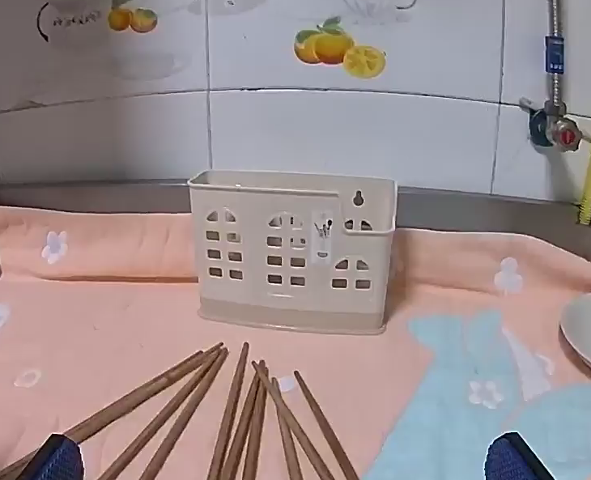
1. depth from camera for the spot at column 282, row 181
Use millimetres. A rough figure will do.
504 mm
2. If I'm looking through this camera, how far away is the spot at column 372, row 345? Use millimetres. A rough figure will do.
463 mm
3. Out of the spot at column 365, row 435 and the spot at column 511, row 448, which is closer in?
the spot at column 511, row 448
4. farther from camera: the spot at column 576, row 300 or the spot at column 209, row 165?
the spot at column 209, row 165
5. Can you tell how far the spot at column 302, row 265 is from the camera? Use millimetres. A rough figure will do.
465 mm
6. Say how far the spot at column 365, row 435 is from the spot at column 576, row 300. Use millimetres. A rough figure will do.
305 mm
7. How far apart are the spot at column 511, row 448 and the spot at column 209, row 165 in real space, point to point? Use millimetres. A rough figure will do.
535 mm
